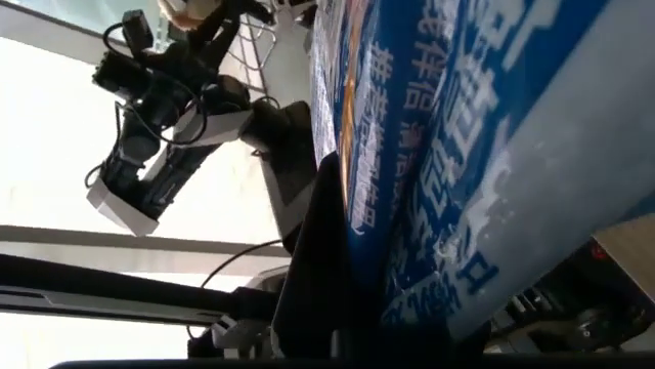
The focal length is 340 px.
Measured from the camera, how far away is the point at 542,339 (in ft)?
2.630

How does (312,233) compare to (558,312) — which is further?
(558,312)

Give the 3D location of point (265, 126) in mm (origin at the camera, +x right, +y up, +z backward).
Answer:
(-106, 96, -569)

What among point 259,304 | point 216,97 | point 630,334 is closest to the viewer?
point 259,304

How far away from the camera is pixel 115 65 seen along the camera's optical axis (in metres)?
0.449

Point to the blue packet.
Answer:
[461,154]

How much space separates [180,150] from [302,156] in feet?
0.640

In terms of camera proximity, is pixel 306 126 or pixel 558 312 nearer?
pixel 306 126

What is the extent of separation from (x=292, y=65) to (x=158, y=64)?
2240 mm

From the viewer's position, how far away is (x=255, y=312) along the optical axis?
375mm

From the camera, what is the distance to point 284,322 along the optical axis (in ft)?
0.234

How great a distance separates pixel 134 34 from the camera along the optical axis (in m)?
0.443

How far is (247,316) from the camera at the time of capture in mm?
371

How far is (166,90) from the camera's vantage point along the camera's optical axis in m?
0.482

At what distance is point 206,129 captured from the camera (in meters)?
0.508

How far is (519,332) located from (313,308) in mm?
945

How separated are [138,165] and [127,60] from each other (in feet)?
0.547

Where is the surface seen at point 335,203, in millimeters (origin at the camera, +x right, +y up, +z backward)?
(2, -5, -89)
